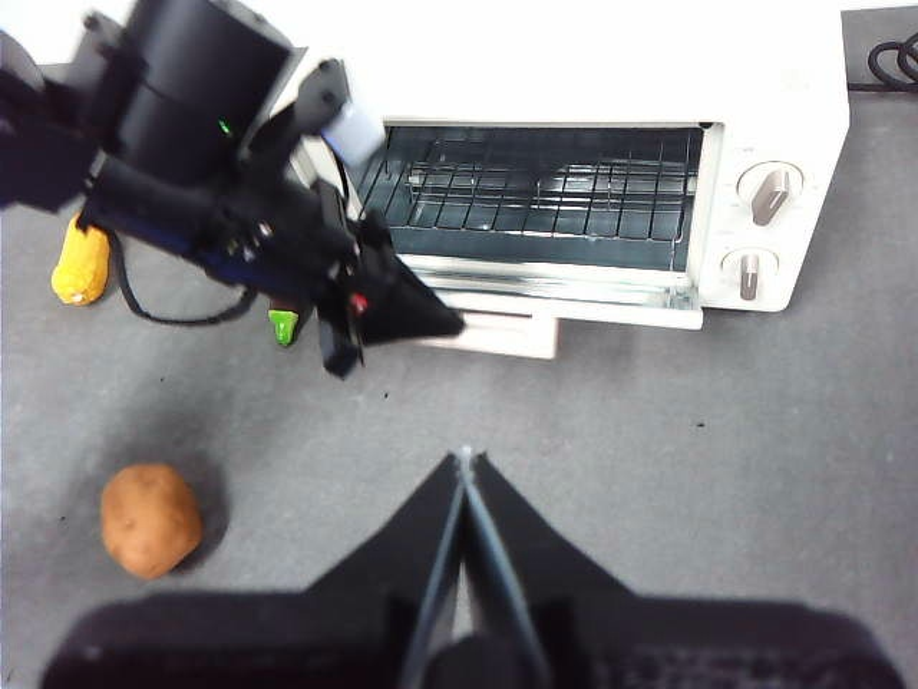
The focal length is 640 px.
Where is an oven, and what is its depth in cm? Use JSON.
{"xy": [603, 59], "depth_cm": 41.1}
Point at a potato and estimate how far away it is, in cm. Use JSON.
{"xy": [151, 517], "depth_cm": 45.0}
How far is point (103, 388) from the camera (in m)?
0.591
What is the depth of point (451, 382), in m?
0.535
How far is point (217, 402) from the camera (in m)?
0.561
